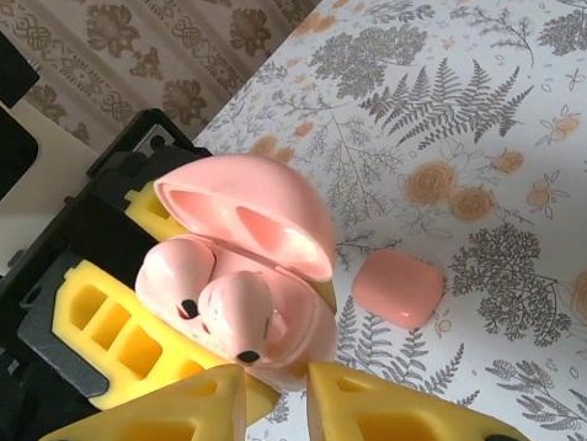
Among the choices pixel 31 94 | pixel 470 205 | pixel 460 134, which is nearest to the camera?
pixel 470 205

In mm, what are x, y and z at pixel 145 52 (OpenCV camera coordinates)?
(-200, -228, 633)

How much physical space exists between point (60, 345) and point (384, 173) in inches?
12.76

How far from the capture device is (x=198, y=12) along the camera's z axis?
64.7 centimetres

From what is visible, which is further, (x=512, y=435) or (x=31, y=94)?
(x=31, y=94)

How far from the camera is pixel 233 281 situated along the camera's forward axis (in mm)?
91

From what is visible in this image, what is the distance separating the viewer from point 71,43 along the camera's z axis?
23.00 inches

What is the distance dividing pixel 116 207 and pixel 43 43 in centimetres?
54.4

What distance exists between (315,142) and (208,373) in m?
0.41

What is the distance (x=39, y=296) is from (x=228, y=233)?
64mm

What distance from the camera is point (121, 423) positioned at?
0.225ft

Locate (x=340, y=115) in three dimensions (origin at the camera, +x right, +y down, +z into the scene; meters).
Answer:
(0.047, -0.106, 0.485)

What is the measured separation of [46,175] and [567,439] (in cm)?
25.9

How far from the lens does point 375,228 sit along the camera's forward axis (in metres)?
0.38

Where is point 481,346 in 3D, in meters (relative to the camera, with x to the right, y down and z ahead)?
(0.109, 0.073, 0.285)

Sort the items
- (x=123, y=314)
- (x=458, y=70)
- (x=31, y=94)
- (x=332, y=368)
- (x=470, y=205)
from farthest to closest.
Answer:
1. (x=31, y=94)
2. (x=458, y=70)
3. (x=470, y=205)
4. (x=123, y=314)
5. (x=332, y=368)

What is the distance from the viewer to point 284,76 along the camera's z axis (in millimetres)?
593

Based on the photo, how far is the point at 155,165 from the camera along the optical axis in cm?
14.2

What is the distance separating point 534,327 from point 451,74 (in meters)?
0.24

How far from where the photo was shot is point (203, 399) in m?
0.07

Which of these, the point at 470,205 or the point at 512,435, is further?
the point at 470,205

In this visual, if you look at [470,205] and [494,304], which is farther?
[470,205]

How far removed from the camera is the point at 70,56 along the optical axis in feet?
1.93
